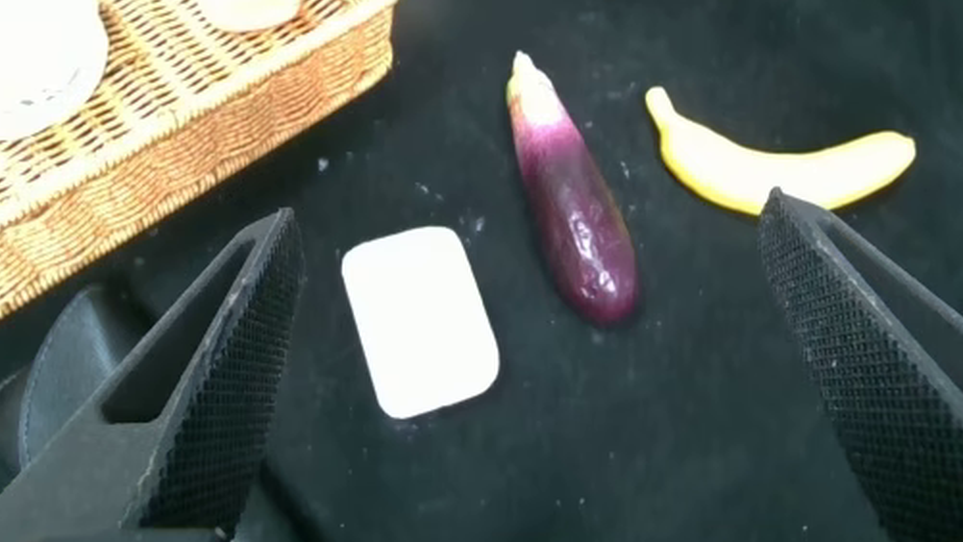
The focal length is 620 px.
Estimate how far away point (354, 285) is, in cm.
29.4
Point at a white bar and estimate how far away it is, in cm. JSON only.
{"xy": [421, 321], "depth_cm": 29.2}
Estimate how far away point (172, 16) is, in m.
0.344
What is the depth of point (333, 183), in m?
0.333
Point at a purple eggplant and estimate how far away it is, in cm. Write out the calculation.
Location: (571, 214)
Endpoints: (528, 203), (601, 171)
Apparent size = sqrt((601 - 528)^2 + (203 - 171)^2) = 80 px
Physical size: about 4.2 cm
Depth = focal length * physical size / apparent size = 620 * 4.2 / 80 = 32.5 cm
